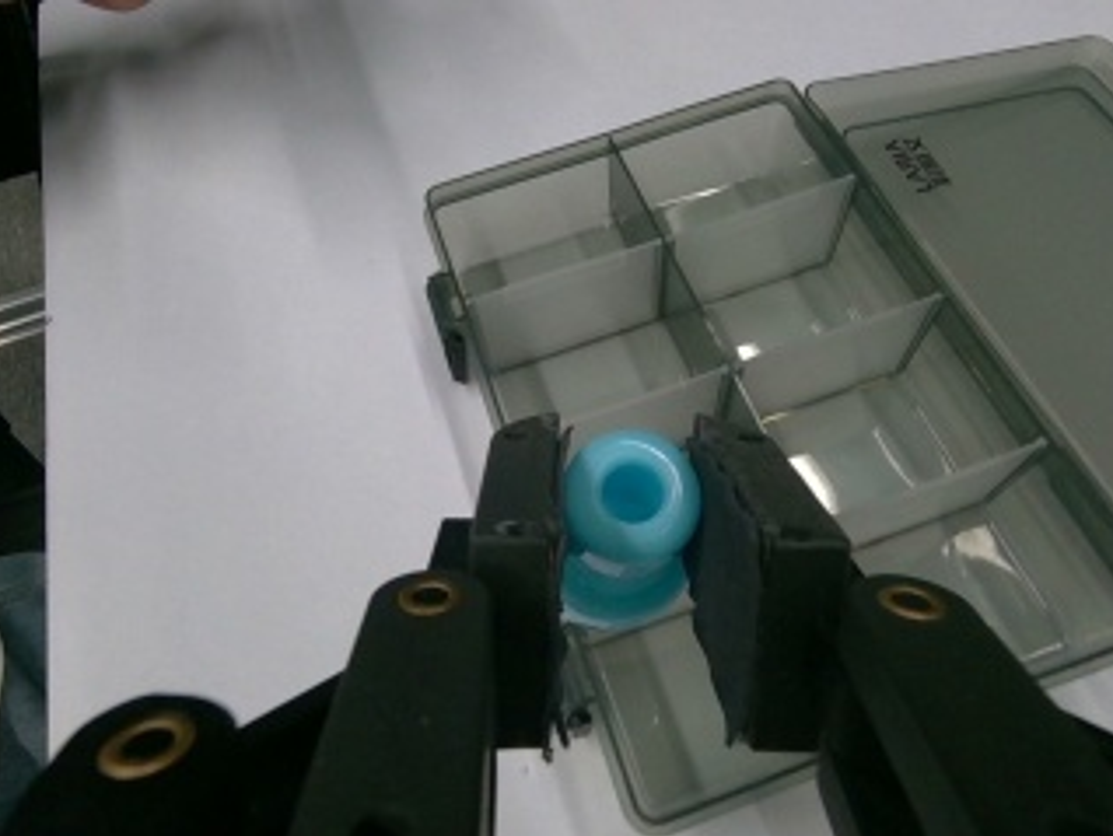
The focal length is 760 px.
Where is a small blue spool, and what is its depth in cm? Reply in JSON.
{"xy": [628, 477], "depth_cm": 10.0}
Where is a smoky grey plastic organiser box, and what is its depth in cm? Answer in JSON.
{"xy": [929, 267], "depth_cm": 22.0}
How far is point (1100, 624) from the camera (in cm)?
20.9
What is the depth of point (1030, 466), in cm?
20.0
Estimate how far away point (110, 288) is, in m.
0.298
